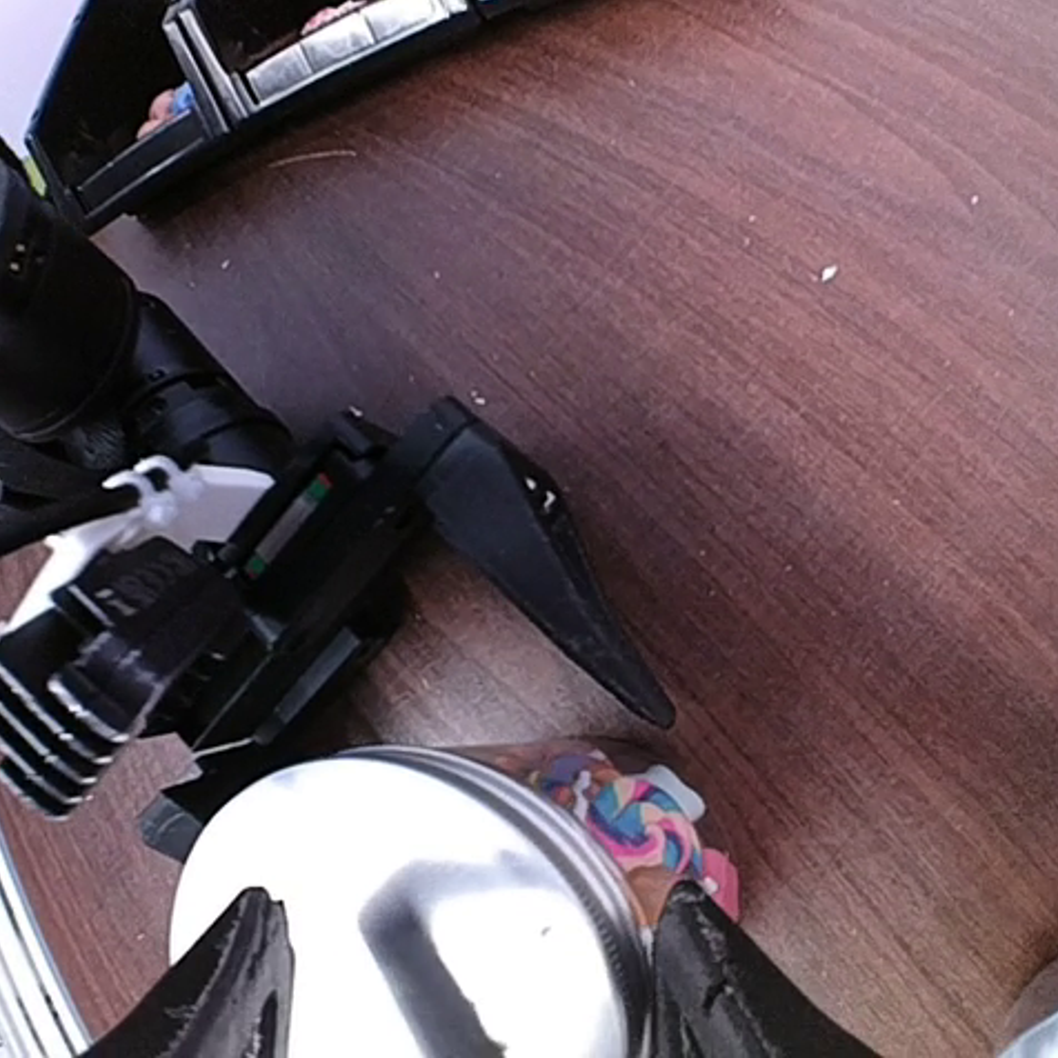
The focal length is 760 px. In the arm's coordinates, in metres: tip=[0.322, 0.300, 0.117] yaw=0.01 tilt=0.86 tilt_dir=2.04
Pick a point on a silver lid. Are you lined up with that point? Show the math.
Silver lid: at (461, 925)
Where the gripper would land if lowered straight down: (467, 923)
Error right in the picture ≈ -0.001 m
Error up in the picture ≈ 0.000 m
Picture right, in the arm's axes = (cos(yaw), sin(yaw)) = (cos(0.01), sin(0.01)) = (1.000, 0.010)
Picture up, in the arm's axes = (-sin(yaw), cos(yaw)) = (-0.010, 1.000)
Move = error right · picture right + error up · picture up = -0.001 · (1.000, 0.010) + 0.000 · (-0.010, 1.000) = (-0.001, 0.000) m
New position = tip + move = (0.322, 0.300) + (-0.001, 0.000) = (0.321, 0.300) m
Distance to move = √((-0.001)² + 0.000²) = 0.001 m
Lined up (within 0.02 m)? 0.001 < 0.02, so yes
